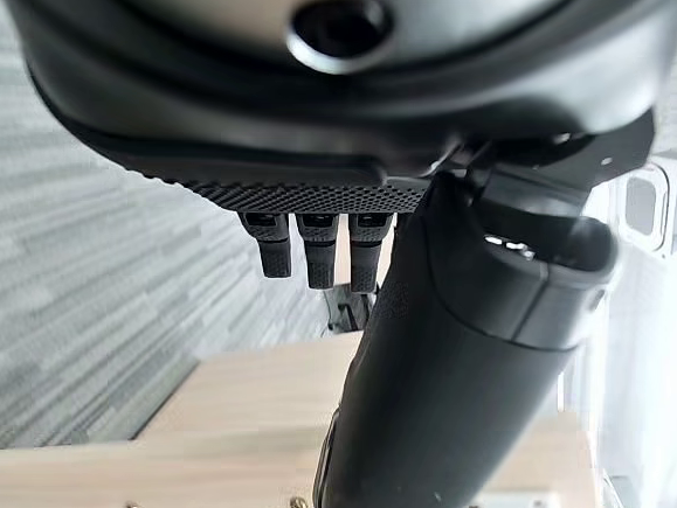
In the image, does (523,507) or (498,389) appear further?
(523,507)

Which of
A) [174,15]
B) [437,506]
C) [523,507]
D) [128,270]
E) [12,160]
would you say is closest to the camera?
[174,15]

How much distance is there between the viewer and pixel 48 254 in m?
0.758

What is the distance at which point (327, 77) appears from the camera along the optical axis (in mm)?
47

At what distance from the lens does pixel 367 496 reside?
7.3cm

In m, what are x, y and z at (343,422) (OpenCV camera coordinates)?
(0.001, 0.037, 0.076)

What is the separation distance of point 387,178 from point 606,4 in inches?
1.31

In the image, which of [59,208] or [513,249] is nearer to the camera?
[513,249]

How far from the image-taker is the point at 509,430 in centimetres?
6.0

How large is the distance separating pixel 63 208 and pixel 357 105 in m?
0.963

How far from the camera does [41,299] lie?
28.72 inches

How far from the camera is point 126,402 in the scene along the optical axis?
844 mm

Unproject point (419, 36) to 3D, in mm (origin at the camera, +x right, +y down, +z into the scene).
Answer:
(9, -24, 41)

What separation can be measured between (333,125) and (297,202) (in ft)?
0.178

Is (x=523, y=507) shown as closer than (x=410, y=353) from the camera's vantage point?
No

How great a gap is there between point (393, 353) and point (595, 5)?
5.3 cm

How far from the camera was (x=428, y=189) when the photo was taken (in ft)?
0.205

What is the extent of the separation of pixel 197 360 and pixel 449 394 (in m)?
1.124

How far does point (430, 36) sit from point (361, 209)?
67mm

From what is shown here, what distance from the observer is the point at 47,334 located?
72.7 cm

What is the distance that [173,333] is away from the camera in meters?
0.994

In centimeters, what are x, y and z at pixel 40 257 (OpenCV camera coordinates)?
(-60.1, 0.9, 74.2)

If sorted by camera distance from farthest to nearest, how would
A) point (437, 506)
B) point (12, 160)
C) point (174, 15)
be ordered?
point (12, 160), point (437, 506), point (174, 15)
